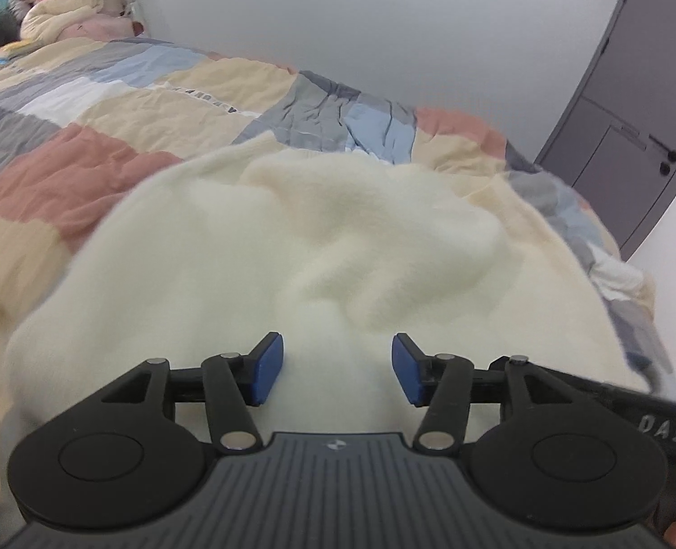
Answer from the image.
how about point (395, 289), is it farther than 20 inches from the camera
Reply YES or NO.

NO

Can you tell me which is farther away, point (547, 112) or point (169, 163)?

point (547, 112)

Which one is less deep in the scene, point (448, 148) or point (600, 167)?

point (448, 148)

So how far away from us is point (167, 185) in this picture? Give it in inches. Don't use digits.

ten inches

What distance is point (538, 276) from the camera at? Give it in inches. Don't use digits.

thirteen inches

